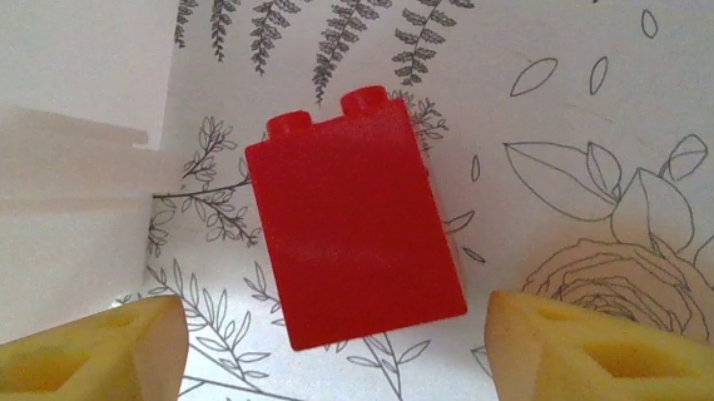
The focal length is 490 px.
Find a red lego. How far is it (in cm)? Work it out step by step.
Pixel: (356, 238)
Edge pixels: (329, 121), (380, 333)
Apparent size = √((380 − 329)² + (333 − 121)²) = 218 px
Real size ≈ 4.0 cm
Distance = focal length × real size ÷ apparent size = 490 × 4.0 ÷ 218 = 9.0 cm
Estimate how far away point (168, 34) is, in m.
0.14
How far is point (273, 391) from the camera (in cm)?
11.8
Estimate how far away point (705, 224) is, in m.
0.10
